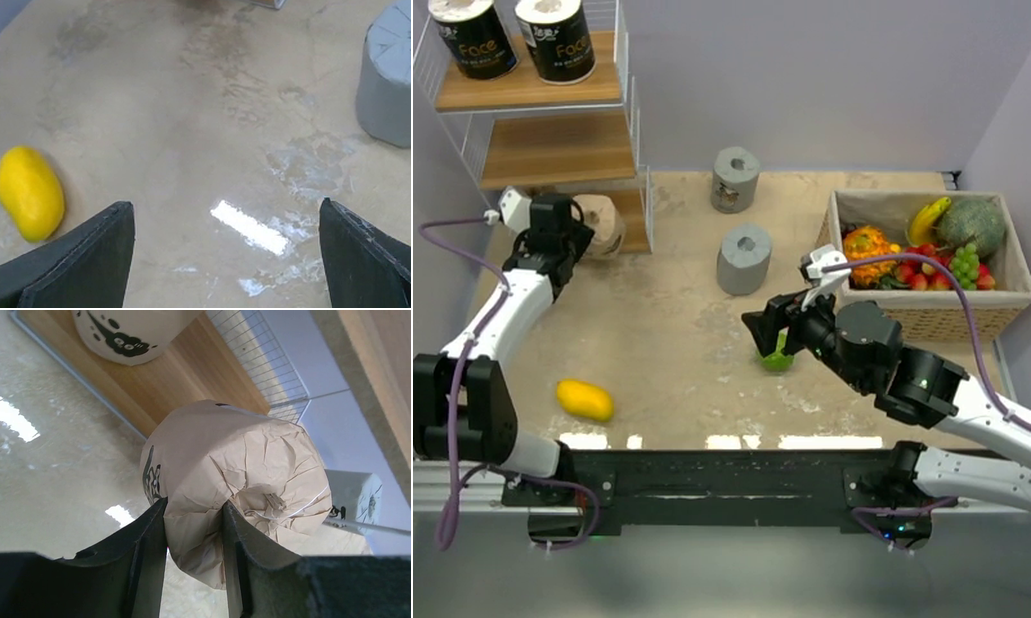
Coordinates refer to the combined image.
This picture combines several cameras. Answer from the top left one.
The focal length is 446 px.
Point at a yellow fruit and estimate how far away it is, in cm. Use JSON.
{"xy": [32, 192], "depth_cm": 46.8}
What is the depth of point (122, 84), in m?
0.571
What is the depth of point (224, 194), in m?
0.468
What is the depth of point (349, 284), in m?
0.110
